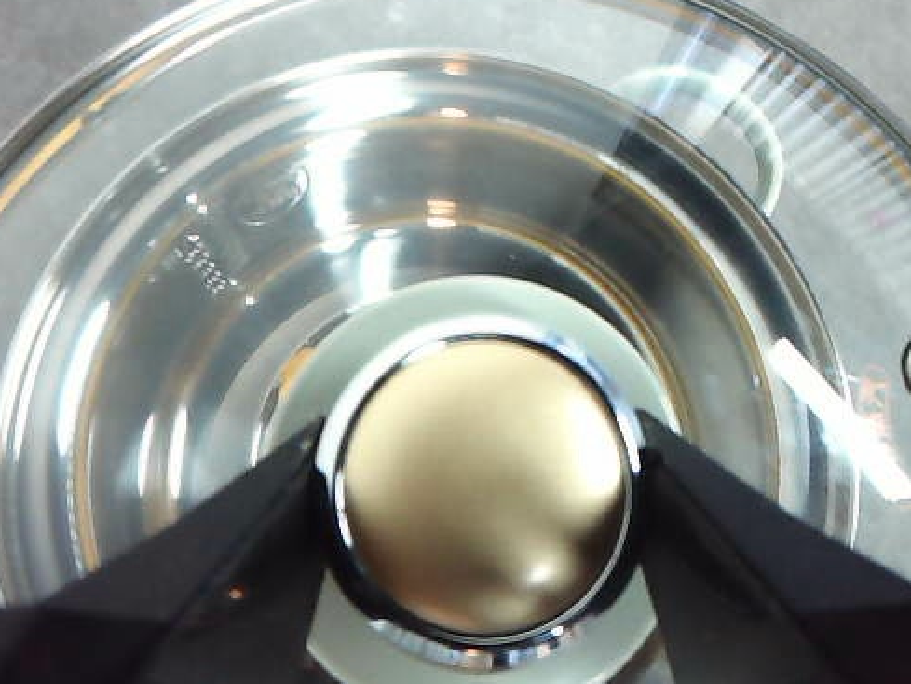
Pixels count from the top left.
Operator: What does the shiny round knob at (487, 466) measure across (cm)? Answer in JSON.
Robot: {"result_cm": 3.6}
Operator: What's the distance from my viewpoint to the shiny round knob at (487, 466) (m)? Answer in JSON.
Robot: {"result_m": 0.106}
